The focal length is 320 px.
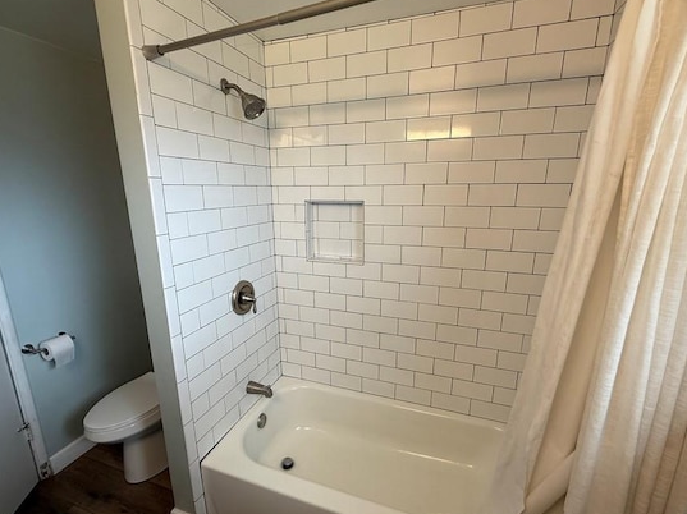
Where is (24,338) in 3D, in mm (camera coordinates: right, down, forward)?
(-1570, 403, 1548)

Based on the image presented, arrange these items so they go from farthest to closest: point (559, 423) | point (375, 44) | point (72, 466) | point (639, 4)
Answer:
point (72, 466)
point (375, 44)
point (559, 423)
point (639, 4)

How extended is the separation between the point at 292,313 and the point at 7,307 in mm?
1339

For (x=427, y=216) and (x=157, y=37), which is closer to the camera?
(x=157, y=37)

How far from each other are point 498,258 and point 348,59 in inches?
45.4

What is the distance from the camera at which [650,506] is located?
836 millimetres

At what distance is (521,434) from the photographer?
100 centimetres

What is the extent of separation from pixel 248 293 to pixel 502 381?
1.33 meters

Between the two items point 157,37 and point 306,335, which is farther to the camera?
point 306,335

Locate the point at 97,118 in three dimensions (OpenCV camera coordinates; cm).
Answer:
(-141, -79, 186)

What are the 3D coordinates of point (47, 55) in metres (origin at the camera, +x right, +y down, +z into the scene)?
(-1.46, -0.99, 1.60)

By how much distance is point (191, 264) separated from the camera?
49.5 inches

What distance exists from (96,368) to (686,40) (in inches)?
109

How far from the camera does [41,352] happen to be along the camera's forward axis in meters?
1.56

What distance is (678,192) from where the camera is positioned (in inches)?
27.7

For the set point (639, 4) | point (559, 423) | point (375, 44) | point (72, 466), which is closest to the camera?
point (639, 4)

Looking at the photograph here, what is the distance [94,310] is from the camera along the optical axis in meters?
1.89

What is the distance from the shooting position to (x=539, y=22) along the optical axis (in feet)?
4.22

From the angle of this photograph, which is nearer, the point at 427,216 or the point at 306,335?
the point at 427,216

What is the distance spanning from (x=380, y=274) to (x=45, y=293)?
1.74m

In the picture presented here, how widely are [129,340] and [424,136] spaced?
7.29ft

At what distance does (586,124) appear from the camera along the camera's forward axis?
4.23 feet

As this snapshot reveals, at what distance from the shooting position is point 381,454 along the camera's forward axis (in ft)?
5.79
